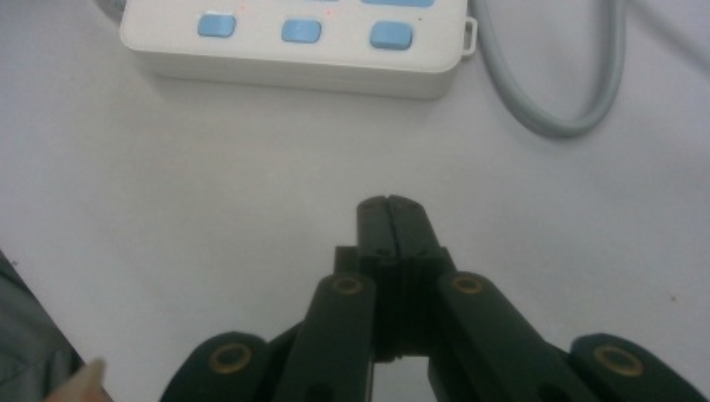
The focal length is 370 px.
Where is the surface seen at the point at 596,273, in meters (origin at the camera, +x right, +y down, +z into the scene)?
(0.112, 0.034, 0.167)

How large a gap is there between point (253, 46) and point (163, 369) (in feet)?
0.534

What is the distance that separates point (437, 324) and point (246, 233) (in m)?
0.134

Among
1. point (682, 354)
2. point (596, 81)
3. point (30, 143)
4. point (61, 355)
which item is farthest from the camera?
point (61, 355)

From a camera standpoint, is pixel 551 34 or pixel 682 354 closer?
pixel 682 354

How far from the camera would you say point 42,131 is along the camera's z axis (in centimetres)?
20.6

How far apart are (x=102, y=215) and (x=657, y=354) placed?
27.8cm

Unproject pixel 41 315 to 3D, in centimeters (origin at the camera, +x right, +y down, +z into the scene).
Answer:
(-16.3, 6.0, 18.8)

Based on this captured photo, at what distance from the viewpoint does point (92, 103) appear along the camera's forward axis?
206mm

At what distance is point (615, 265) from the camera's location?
167 millimetres

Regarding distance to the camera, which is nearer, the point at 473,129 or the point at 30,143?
the point at 473,129

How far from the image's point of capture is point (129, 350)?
18.1cm

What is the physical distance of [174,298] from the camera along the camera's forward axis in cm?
18.3

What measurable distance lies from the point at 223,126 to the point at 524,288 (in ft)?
0.567

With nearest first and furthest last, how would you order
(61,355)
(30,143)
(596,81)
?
(596,81) → (30,143) → (61,355)

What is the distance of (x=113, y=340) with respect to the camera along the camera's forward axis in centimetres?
18.3

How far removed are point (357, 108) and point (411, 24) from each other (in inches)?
1.87

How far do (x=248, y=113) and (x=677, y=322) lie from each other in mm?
228

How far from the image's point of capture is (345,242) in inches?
7.11

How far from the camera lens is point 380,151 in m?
0.186

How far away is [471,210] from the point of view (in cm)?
17.7

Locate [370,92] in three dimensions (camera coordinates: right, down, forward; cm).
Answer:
(0.8, -5.5, 18.7)

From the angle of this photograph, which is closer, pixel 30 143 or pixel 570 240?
pixel 570 240
